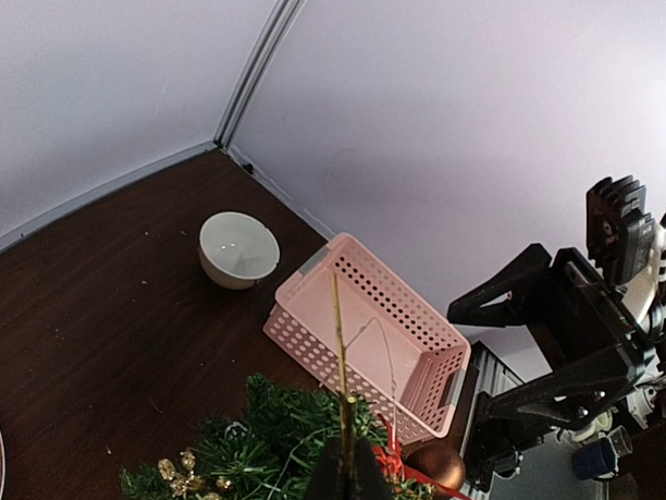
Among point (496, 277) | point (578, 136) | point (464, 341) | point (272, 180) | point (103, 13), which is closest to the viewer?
point (496, 277)

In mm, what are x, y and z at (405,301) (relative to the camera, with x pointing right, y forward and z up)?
(121, 601, -85)

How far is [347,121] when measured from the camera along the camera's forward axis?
63.5 centimetres

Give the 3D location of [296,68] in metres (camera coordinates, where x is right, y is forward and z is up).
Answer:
(-0.069, 0.624, 0.338)

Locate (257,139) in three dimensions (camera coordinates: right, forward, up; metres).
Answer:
(-0.158, 0.731, 0.229)

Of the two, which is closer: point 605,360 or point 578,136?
point 605,360

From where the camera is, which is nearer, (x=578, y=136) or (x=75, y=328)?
(x=75, y=328)

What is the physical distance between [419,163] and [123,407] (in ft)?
1.883

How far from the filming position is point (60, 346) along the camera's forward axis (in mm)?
332

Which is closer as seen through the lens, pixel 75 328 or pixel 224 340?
pixel 75 328

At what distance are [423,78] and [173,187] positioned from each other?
1.490 feet

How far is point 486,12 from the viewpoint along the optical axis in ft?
1.479

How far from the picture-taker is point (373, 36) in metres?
0.543

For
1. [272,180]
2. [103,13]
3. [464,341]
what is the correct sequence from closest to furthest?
[103,13], [464,341], [272,180]

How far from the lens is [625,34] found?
0.365 metres

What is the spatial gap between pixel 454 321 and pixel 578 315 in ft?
0.270

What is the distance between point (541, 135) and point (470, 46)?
18.0cm

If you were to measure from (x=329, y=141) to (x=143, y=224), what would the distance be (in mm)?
364

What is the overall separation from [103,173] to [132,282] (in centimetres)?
20.8

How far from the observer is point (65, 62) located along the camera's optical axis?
0.310 m

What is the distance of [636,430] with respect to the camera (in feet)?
2.974

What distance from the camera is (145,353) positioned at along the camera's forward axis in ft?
1.275

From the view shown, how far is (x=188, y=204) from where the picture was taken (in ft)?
1.889
